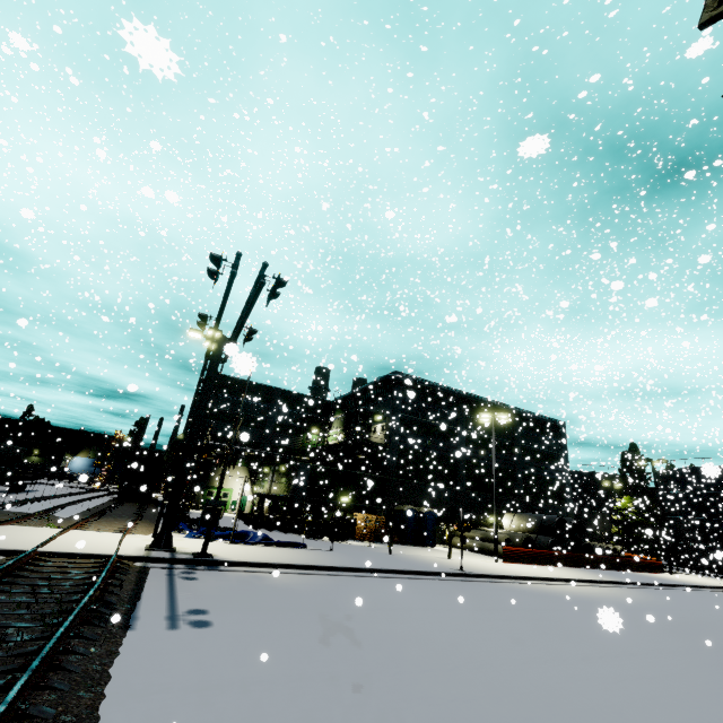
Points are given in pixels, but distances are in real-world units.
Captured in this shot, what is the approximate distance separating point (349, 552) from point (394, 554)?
136 inches

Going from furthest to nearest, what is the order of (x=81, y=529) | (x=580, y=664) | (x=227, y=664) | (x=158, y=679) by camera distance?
(x=81, y=529), (x=580, y=664), (x=227, y=664), (x=158, y=679)

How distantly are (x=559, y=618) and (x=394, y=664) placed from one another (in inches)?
330

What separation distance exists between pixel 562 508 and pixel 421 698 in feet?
141

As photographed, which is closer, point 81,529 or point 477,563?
point 81,529

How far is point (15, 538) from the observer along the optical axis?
12.2 m

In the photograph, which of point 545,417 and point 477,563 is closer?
point 477,563

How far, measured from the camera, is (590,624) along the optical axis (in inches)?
461

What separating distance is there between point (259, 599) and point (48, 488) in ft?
181

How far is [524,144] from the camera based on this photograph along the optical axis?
163cm

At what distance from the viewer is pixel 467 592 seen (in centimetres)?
1423

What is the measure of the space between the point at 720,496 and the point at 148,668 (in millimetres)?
61489

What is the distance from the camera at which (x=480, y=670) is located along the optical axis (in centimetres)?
700

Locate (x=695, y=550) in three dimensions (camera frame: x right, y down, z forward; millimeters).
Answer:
(41410, 23473, 44844)

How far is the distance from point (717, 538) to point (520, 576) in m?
43.0

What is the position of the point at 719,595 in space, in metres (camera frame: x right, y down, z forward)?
(23.20, 15.21, 23.45)

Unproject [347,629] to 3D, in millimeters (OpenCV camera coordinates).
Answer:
(-323, 6146, 8281)

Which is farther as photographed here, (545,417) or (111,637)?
(545,417)

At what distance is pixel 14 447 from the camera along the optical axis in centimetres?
2944

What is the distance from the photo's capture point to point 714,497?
44.2m

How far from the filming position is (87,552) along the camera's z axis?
37.2 ft

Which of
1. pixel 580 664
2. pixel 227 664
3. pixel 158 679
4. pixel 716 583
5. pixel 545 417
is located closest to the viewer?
pixel 158 679

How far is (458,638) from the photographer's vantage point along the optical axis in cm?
864
